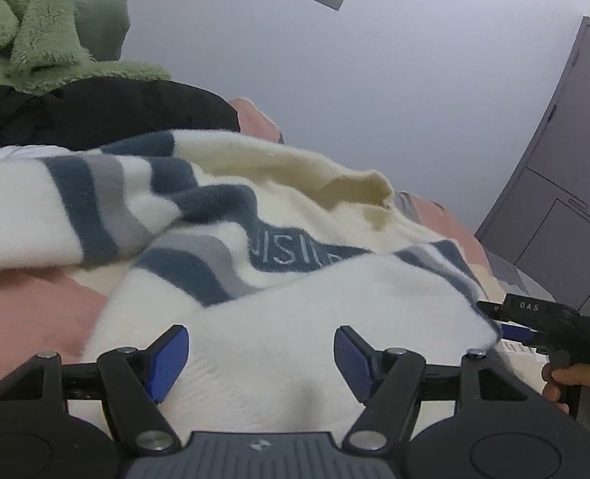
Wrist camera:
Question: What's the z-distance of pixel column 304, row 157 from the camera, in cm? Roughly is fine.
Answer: about 46 cm

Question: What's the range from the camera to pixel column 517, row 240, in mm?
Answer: about 1464 mm

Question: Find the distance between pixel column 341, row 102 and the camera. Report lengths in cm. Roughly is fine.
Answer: about 154 cm

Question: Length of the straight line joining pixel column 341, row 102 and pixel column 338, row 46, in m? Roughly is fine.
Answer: about 0.26 m

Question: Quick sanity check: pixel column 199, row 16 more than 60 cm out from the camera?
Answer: yes

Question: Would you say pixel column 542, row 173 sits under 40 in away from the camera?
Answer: no

